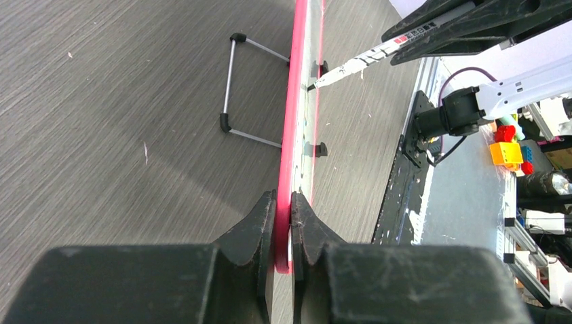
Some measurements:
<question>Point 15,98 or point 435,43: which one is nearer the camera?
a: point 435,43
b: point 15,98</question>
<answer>a</answer>
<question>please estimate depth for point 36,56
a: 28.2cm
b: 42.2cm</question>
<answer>a</answer>
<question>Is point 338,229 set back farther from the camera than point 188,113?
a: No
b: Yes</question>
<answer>b</answer>
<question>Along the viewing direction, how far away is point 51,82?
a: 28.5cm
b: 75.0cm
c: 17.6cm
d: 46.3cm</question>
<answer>a</answer>
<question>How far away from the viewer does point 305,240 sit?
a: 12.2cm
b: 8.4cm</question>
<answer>b</answer>
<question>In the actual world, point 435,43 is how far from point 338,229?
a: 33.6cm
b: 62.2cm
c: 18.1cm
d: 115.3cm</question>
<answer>a</answer>
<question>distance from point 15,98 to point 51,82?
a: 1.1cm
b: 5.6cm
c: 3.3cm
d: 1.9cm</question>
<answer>c</answer>
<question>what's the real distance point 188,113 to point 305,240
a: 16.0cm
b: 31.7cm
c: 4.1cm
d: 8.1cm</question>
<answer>b</answer>
